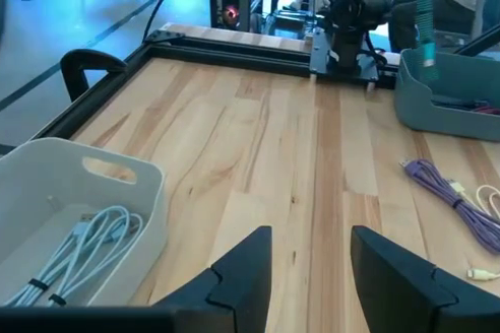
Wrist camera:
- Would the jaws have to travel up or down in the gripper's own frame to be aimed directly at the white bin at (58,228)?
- down
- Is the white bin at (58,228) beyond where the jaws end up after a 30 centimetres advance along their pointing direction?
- no
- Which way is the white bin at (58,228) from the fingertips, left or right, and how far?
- left: 0.236 metres
